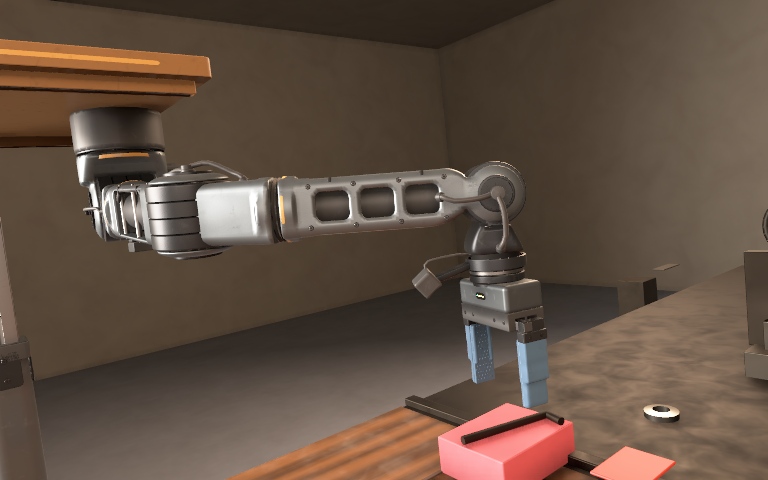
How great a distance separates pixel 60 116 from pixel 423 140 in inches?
236.40

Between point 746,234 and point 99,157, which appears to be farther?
point 746,234

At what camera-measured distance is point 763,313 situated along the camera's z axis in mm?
855

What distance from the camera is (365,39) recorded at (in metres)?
6.19

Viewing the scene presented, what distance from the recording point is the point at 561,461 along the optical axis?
624 millimetres

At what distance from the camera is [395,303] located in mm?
5809

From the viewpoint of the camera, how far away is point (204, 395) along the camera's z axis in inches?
134.92

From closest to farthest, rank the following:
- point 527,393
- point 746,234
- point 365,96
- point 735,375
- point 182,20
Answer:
point 527,393 < point 735,375 < point 746,234 < point 182,20 < point 365,96

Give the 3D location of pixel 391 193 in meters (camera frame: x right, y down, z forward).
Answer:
(0.008, -0.052, 0.594)

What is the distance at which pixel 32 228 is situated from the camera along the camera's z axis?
4.20 metres

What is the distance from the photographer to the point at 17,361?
64.5 cm

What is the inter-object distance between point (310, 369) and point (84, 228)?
231.2 cm

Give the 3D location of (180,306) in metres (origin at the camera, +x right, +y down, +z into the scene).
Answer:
(-1.866, 0.610, 4.897)

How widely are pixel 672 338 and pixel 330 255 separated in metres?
4.97

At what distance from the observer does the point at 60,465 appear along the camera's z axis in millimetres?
2610

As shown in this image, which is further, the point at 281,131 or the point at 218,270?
the point at 281,131

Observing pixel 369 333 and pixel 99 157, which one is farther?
pixel 369 333

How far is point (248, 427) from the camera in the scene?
9.292ft

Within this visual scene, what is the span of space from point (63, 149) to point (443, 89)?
4433mm

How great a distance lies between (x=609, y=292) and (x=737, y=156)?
1.61 metres

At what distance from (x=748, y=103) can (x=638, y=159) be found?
3.222 ft

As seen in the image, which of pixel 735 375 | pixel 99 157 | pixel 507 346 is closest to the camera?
pixel 735 375

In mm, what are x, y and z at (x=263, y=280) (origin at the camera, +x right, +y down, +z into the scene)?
(-1219, 410, 5403)
